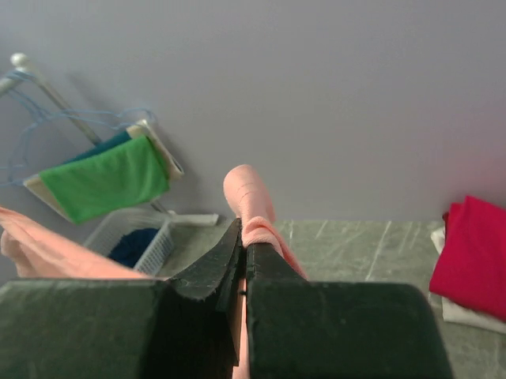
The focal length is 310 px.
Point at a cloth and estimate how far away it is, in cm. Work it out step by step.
Pixel: (123, 177)
Edge pixels: (56, 199), (164, 161)
Apparent size = sqrt((164 - 56)^2 + (199 - 161)^2) = 114 px
Physical size ≈ 27.9 cm
Distance = focal length * physical size / apparent size = 310 * 27.9 / 114 = 75.9 cm
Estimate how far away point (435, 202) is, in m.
0.65
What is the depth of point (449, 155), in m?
0.56
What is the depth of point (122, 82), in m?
0.67
